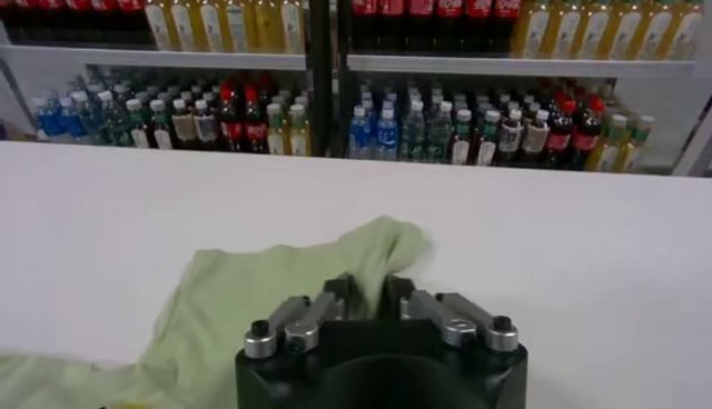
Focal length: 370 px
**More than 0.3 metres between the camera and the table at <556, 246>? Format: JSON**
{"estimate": true}

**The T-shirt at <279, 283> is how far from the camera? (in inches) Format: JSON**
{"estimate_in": 15.3}

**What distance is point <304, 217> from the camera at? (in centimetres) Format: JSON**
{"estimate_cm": 48.6}

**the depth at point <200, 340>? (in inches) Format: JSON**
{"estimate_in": 13.2}

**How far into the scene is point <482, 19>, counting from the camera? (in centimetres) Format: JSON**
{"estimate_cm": 87.6}

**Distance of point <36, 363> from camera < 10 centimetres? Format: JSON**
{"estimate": false}

